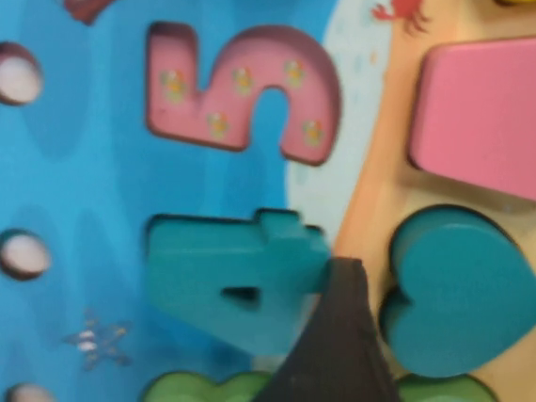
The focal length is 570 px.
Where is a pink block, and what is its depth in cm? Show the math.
Position in the image: (509, 110)
Opposite edges: (494, 188), (523, 38)
Size in the image = √((523 - 494)² + (188 - 38)²) = 153 px
Physical size ≈ 2.9 cm
Depth = focal length × physical size / size in the image = 570 × 2.9 / 153 = 10.8 cm
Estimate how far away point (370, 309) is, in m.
0.090
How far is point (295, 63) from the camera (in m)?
0.115
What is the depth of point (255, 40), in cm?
11.3
